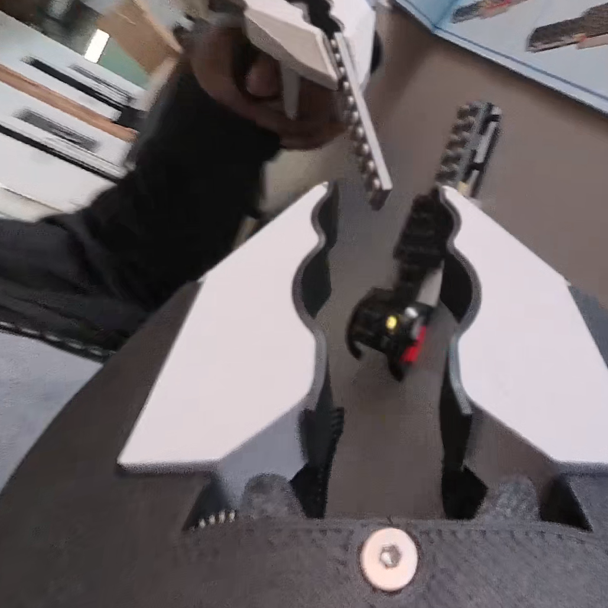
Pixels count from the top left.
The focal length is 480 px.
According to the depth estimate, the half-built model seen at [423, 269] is 0.19 m from the camera.
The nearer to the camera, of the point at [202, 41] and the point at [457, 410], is the point at [457, 410].
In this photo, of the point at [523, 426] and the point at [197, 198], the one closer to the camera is the point at [523, 426].
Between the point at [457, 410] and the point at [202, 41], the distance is 0.29 m.
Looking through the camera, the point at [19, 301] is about 0.34 m away.
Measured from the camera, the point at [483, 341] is 0.08 m away.
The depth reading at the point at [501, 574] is 0.05 m.
